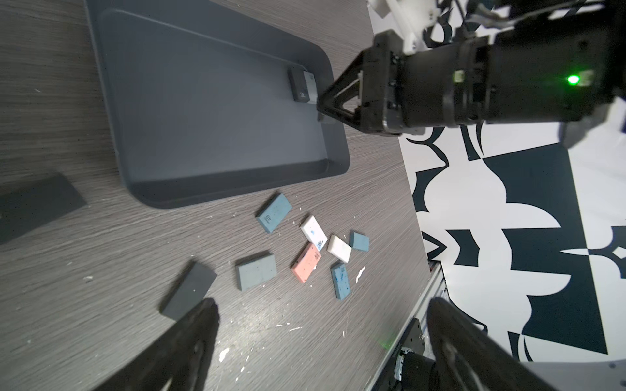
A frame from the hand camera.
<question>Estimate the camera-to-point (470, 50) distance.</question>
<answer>5.4 inches</answer>
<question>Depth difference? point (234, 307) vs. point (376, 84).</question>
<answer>2.7 inches</answer>
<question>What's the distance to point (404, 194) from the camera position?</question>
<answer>22.7 inches</answer>
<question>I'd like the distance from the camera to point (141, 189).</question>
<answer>7.5 inches</answer>
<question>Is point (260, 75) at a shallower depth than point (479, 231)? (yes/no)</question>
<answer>Yes</answer>
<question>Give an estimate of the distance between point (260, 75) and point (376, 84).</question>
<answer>7.6 inches</answer>
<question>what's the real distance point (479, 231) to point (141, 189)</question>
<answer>27.6 inches</answer>
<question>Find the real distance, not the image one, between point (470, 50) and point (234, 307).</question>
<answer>11.4 inches</answer>
